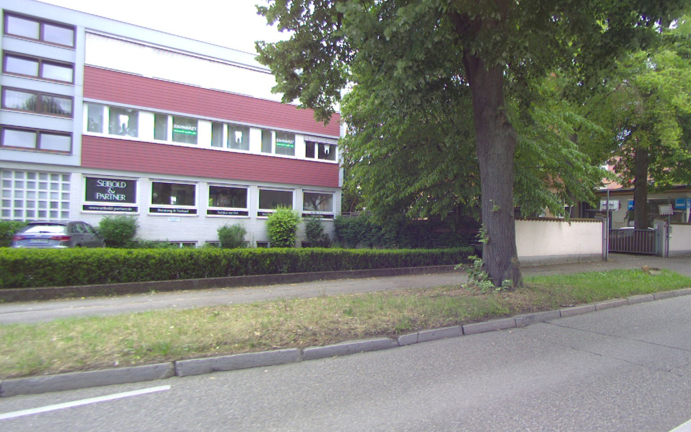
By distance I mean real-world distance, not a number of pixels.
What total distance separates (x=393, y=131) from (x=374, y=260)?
5267 mm

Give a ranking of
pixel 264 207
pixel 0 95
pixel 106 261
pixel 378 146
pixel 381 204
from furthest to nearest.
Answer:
pixel 264 207, pixel 0 95, pixel 381 204, pixel 378 146, pixel 106 261

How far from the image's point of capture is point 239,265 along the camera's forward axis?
9.51 metres

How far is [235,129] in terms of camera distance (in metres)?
21.1

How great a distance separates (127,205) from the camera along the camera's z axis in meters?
18.7

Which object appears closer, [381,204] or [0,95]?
[381,204]

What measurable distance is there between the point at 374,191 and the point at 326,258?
439cm

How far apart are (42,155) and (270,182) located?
33.4ft

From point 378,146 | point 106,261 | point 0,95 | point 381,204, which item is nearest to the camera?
point 106,261

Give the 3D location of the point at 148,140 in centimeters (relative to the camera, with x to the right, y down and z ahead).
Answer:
(-952, -352, 1906)

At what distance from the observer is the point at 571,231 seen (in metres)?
15.6

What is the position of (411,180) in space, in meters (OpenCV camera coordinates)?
(2.21, -1.14, 12.86)

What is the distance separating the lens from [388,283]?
8.31 meters

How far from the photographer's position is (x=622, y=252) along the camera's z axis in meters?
18.3

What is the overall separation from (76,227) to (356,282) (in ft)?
35.1

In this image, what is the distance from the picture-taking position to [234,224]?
66.7 feet

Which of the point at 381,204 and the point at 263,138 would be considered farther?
the point at 263,138

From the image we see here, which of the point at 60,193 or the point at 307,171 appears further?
the point at 307,171

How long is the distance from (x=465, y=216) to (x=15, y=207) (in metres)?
18.8

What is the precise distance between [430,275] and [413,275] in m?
0.49

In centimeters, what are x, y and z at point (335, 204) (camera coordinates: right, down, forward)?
(-58, -69, 2404)

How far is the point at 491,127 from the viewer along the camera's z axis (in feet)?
25.0

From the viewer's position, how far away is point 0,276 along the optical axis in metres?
7.44
